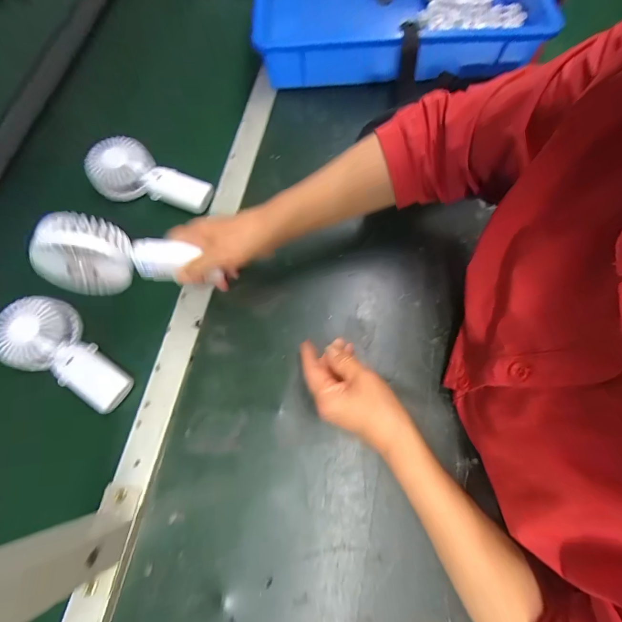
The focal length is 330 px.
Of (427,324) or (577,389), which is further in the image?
(427,324)

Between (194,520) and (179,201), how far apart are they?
42.6 cm

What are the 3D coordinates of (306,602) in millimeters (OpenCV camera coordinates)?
(-4, 289, 331)

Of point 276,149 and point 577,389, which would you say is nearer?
point 577,389

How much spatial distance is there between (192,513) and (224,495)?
0.130 ft

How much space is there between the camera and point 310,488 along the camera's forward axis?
36.5 cm

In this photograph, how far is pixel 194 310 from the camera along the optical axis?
1.421 ft

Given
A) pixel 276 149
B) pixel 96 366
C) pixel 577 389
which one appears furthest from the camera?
pixel 276 149

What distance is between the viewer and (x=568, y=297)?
0.722 feet

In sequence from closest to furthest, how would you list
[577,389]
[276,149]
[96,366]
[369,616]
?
[577,389] → [369,616] → [96,366] → [276,149]

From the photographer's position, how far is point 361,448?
0.376 metres

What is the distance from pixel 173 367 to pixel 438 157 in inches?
14.93

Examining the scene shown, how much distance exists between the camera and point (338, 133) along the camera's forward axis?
1.673 ft

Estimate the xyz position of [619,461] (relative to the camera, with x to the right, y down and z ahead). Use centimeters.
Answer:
(16.2, 7.9, 17.5)

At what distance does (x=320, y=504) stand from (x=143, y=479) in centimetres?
19.8

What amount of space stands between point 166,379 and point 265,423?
135 mm

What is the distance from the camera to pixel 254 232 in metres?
0.349

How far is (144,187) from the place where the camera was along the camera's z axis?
1.639 feet

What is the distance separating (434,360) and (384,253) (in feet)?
0.488

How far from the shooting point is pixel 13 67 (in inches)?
38.05

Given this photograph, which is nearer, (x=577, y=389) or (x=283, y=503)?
(x=577, y=389)

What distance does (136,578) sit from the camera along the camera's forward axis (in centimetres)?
34.9

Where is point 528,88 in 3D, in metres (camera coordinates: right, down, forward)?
(0.158, -0.162, 0.242)
